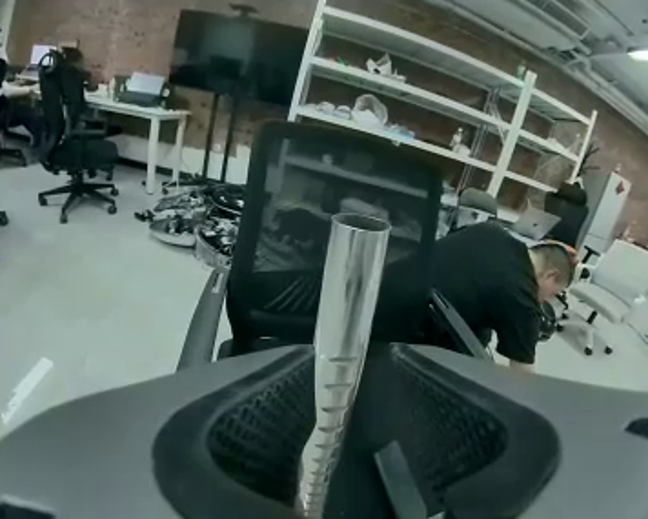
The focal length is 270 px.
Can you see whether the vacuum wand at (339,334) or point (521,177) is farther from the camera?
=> Point (521,177) is the farther one.
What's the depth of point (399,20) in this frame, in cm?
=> It's roughly 221 cm from the lens.
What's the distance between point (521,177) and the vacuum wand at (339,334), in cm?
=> It's about 318 cm.
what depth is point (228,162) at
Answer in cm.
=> I'd say 285 cm.
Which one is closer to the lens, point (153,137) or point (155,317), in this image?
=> Looks like point (155,317).
